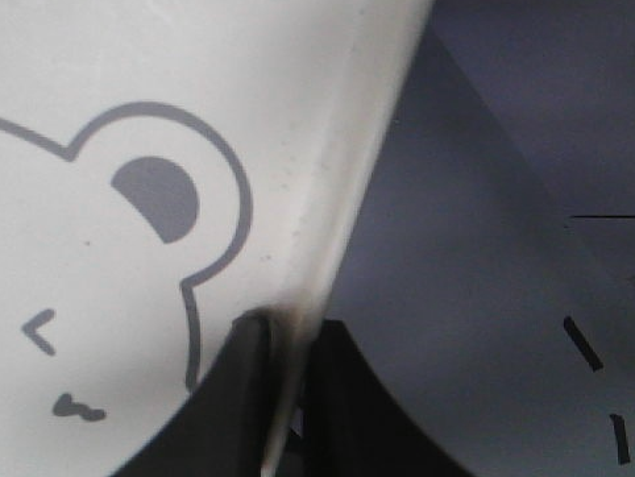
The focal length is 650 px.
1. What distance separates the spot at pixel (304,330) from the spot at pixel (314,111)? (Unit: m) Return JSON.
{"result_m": 0.038}
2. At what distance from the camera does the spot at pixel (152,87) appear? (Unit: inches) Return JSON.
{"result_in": 4.4}
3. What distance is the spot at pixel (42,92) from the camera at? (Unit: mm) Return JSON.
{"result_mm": 113}
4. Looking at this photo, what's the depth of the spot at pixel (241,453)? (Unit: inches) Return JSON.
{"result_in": 3.0}
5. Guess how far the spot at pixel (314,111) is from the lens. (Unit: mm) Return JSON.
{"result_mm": 113}
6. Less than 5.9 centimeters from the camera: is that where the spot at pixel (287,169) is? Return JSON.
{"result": false}
